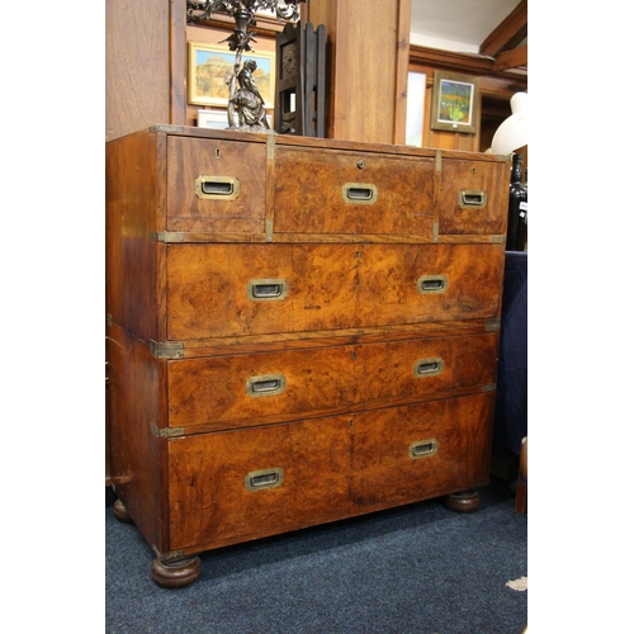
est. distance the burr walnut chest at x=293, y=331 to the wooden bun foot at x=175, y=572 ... 0.7 m.
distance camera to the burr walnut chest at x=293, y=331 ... 2.6 m.
